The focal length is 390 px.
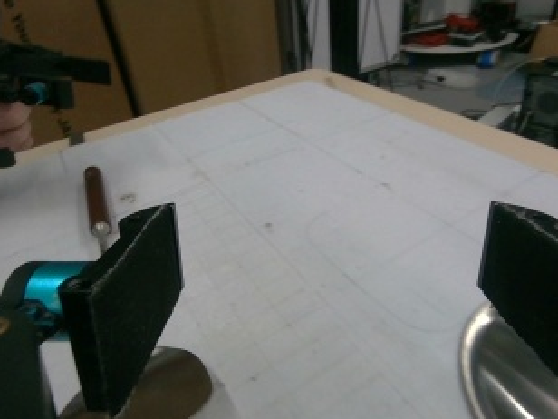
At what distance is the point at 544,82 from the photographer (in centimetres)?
139.1

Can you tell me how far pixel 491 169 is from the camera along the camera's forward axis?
37.1 centimetres

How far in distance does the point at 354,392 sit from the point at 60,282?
17.9 centimetres

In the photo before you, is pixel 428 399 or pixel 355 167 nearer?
pixel 428 399

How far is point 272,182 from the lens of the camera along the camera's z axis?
395mm

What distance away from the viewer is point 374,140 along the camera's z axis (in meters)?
0.45

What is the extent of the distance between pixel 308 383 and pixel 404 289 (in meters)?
0.09

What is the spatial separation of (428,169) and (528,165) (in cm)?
9.3

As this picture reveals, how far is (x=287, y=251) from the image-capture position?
0.31m

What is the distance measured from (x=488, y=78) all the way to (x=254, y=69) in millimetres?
1588

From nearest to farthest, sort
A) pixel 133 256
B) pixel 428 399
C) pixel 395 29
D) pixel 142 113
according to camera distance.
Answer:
1. pixel 133 256
2. pixel 428 399
3. pixel 142 113
4. pixel 395 29

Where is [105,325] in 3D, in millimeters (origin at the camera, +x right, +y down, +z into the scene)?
(-29, 20, 67)

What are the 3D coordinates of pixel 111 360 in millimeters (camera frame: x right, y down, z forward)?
(-29, 26, 68)

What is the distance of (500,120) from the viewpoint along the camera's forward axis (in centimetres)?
166.6

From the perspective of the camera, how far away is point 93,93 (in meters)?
1.82

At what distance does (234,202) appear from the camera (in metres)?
0.37

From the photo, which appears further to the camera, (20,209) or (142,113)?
(142,113)

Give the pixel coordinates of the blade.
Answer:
(151, 389)
